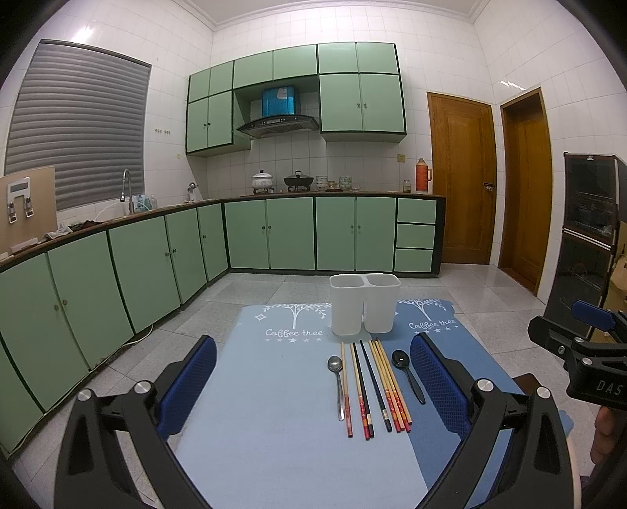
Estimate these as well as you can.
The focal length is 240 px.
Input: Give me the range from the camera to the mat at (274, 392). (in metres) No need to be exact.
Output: 0.37 m
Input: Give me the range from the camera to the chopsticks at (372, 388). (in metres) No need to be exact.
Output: 0.37 m
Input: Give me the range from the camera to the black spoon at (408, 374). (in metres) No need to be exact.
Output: 0.38 m
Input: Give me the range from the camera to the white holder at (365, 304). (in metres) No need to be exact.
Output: 0.51 m
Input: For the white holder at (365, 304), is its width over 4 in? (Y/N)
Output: Y
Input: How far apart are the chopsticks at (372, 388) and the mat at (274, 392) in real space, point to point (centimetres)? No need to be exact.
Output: 17 cm
